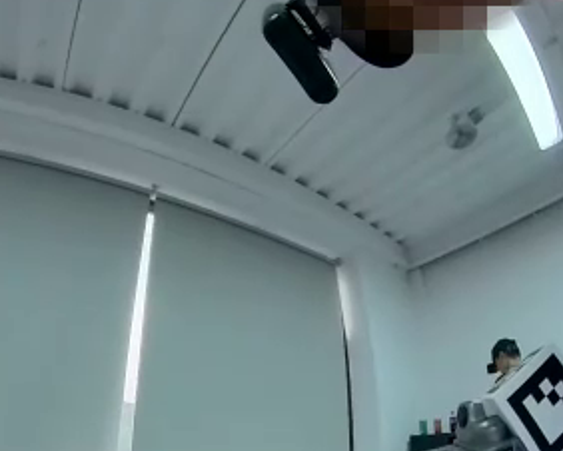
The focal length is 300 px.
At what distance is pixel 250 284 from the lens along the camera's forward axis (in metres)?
2.077

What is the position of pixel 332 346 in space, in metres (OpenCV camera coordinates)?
(0.438, 0.917, 2.333)

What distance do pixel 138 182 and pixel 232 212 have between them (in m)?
0.697

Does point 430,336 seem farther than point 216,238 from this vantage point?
Yes

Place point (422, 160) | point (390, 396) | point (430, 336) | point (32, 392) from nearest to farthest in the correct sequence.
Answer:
point (32, 392)
point (390, 396)
point (422, 160)
point (430, 336)

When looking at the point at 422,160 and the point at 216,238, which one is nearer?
the point at 216,238

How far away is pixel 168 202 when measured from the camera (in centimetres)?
199.2

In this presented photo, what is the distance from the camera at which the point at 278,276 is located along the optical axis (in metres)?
2.307

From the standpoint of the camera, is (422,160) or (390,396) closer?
(390,396)

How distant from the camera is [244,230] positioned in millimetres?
2329

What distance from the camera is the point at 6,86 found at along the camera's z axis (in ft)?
4.462

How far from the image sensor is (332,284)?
8.974 feet

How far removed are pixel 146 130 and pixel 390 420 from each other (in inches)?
105.23

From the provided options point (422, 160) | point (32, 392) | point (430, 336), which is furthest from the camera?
point (430, 336)

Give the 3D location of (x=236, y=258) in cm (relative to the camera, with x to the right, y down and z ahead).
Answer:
(-30.4, 22.2, 211.9)

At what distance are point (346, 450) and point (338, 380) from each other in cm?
53.6

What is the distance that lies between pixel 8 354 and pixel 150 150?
1.469 meters

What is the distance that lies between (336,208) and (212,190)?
1.135 metres

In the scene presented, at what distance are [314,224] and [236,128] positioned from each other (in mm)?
983

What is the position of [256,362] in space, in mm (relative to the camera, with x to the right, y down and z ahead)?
(-121, 838, 1766)

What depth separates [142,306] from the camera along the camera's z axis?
1.468 metres

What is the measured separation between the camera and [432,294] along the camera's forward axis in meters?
3.138

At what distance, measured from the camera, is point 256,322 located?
1.934m
